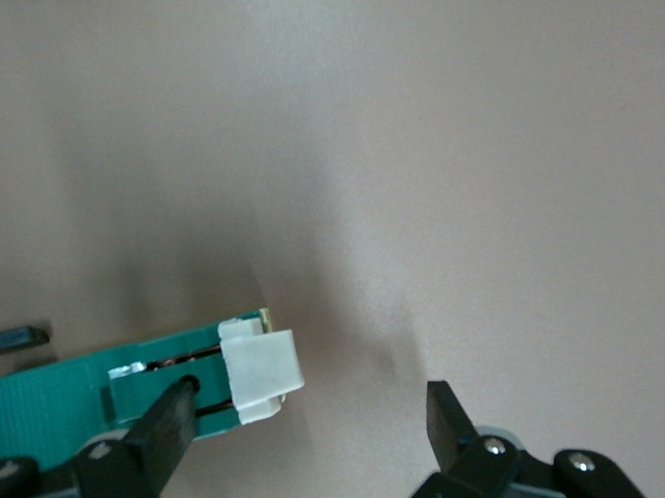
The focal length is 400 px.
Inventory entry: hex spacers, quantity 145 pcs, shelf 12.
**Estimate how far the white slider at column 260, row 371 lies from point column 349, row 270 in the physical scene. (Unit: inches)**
3.0 inches

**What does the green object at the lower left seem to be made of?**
It seems to be made of plastic.

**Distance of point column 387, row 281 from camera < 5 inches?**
no

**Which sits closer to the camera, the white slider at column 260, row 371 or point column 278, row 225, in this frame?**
the white slider at column 260, row 371

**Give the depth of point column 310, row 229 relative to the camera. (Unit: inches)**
8.2 inches

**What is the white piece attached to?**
The white piece is on the end of the green object.

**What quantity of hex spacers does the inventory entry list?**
The entry lists 145 pcs of hex spacers.

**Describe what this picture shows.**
Two black gripper fingers reach in from the bottom edge over a plain greyish-beige surface, with a green object that has a white piece on its end at the lower left.

